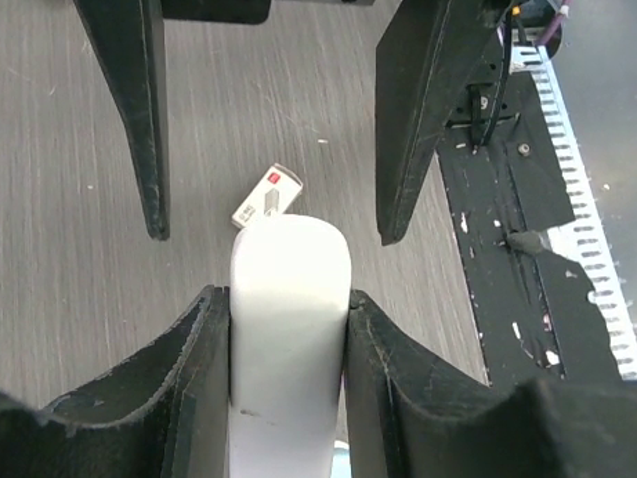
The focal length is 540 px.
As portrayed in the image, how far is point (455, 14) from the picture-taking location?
0.140m

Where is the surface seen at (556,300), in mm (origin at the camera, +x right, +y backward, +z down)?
(190, -441, 49)

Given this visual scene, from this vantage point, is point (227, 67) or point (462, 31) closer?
point (462, 31)

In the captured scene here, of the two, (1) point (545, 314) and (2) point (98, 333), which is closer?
(2) point (98, 333)

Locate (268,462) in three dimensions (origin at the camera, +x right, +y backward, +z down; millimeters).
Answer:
(-13, -143, 59)

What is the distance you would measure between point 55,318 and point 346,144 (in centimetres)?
26.9

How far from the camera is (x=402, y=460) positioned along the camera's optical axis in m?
0.070

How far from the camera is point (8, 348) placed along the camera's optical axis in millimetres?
388

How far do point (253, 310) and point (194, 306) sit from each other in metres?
0.015

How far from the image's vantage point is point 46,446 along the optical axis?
4.1 cm

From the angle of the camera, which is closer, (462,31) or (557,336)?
(462,31)

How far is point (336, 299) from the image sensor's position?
12.4cm

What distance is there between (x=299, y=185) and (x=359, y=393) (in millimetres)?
333

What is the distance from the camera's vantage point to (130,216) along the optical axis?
1.396ft

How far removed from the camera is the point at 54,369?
38.8cm

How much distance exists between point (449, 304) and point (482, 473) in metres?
0.396

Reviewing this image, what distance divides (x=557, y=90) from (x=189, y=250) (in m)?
0.358

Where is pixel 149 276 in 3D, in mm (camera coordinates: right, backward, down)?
(-130, -414, 29)

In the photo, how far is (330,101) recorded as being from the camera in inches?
18.62

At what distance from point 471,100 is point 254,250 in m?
0.402

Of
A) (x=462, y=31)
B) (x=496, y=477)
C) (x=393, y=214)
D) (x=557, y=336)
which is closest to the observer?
(x=496, y=477)

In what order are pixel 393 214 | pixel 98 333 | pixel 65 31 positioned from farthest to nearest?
1. pixel 65 31
2. pixel 98 333
3. pixel 393 214

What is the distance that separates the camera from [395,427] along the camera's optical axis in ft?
0.243
